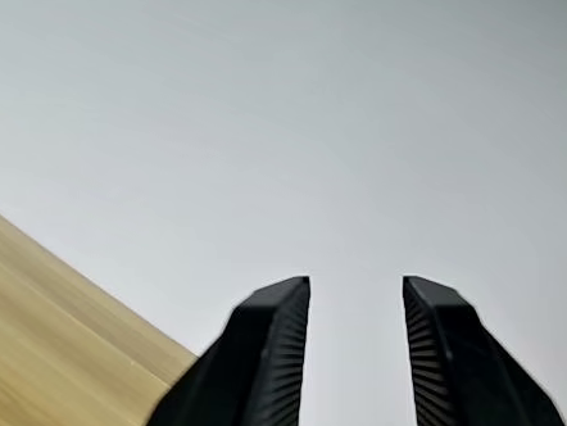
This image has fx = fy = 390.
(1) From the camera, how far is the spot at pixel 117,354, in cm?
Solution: 52.7 centimetres
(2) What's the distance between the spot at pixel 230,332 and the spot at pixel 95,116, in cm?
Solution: 67.3 centimetres
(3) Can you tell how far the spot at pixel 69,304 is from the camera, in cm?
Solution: 56.2 centimetres
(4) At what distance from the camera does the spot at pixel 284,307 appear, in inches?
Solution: 2.9 inches
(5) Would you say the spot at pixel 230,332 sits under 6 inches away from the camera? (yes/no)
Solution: Yes
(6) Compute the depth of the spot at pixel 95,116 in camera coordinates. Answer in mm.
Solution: 654 millimetres
